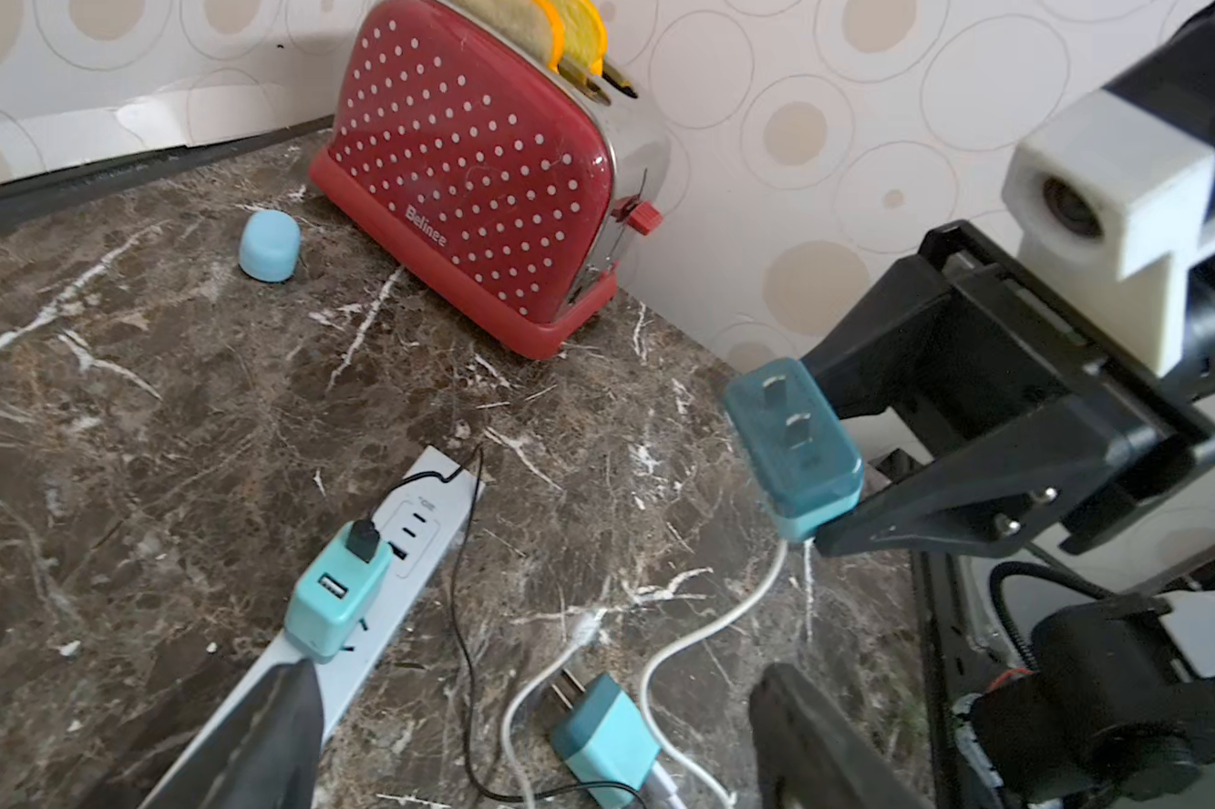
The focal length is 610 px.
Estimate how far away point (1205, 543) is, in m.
0.607
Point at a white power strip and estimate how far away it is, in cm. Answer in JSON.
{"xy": [419, 519], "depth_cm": 34.7}
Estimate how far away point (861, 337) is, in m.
0.214
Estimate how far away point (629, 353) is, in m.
0.602
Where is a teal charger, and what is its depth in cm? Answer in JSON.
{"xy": [340, 580], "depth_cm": 25.6}
